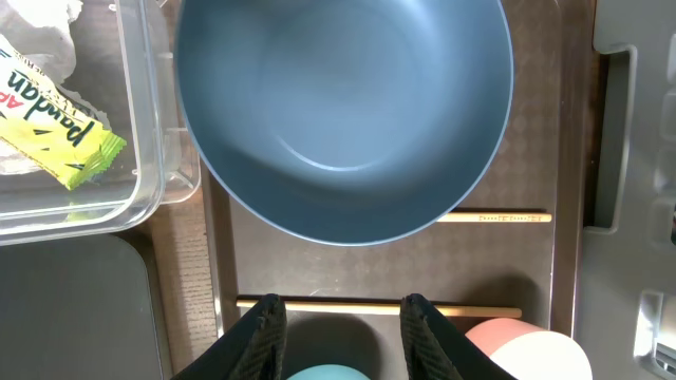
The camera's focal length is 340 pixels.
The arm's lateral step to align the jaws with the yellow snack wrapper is 6.0 inches to the left.
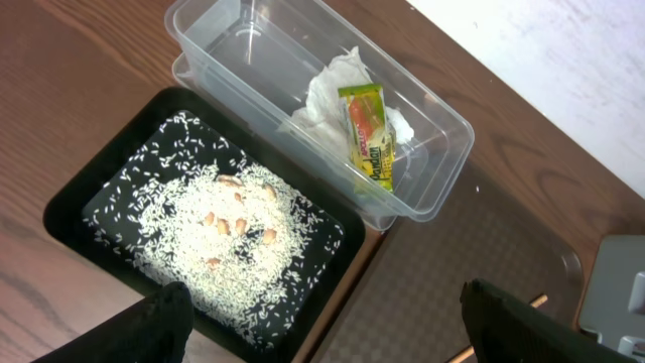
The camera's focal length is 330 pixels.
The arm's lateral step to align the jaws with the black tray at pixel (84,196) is 9.7 inches to the left.
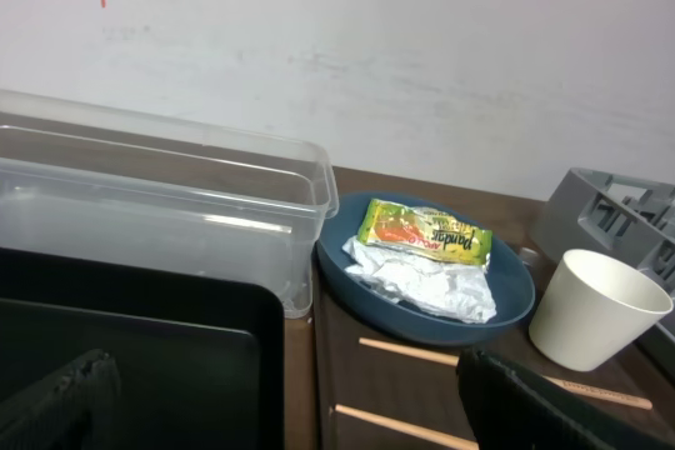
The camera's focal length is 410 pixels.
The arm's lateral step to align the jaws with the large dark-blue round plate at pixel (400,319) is 3.5 inches to the right.
